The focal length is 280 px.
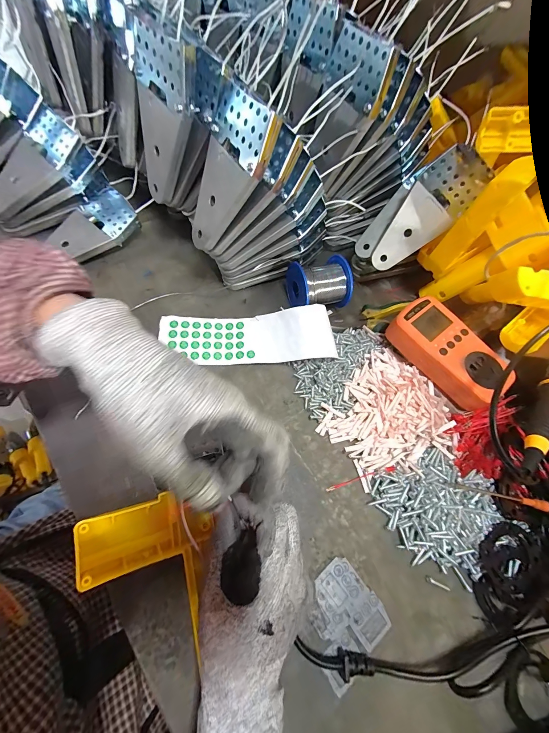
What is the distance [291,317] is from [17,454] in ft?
3.29

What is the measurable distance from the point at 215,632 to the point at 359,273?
0.40 m

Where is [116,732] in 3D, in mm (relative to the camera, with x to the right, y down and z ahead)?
(-161, 371, 288)

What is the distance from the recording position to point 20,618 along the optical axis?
24.1 cm

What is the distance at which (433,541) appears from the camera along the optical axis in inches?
10.79

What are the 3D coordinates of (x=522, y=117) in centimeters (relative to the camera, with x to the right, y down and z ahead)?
(22.8, -22.9, 26.2)

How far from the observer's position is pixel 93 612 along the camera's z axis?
1.053 ft

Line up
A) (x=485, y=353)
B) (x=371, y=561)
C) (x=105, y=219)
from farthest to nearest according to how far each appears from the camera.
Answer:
(x=105, y=219), (x=485, y=353), (x=371, y=561)

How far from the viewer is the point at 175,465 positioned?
158 mm

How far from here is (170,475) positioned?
15.7cm

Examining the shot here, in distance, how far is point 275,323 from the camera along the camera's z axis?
0.34m

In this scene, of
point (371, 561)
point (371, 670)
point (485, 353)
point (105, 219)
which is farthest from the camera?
point (105, 219)

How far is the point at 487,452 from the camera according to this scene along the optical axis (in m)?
0.30

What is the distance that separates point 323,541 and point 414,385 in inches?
7.40

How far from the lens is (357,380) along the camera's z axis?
328mm

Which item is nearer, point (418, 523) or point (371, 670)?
point (371, 670)

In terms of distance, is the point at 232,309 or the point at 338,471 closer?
the point at 338,471

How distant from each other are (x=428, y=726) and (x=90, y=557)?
300 mm

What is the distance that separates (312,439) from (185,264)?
0.28 metres

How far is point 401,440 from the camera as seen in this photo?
30.2 centimetres

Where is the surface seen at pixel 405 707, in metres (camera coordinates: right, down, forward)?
(0.107, 0.277, 0.230)

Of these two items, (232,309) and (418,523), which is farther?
(232,309)

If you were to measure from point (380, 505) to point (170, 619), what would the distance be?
21.1 cm
